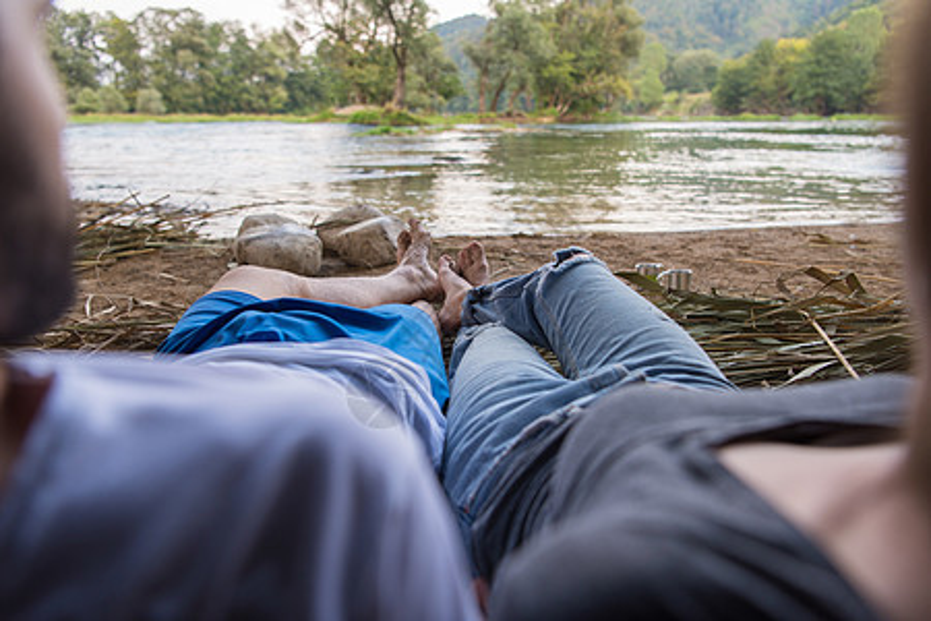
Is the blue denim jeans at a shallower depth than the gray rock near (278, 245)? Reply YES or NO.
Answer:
YES
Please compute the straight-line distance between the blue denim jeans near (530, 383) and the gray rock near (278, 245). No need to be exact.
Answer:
The blue denim jeans near (530, 383) and the gray rock near (278, 245) sit about 150 centimetres from each other.
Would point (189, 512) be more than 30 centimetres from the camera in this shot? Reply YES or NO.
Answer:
YES
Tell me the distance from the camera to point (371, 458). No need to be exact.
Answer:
The estimated depth of point (371, 458) from the camera is 60 centimetres.
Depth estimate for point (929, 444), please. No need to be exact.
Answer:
By my estimate, point (929, 444) is 60 centimetres from the camera.
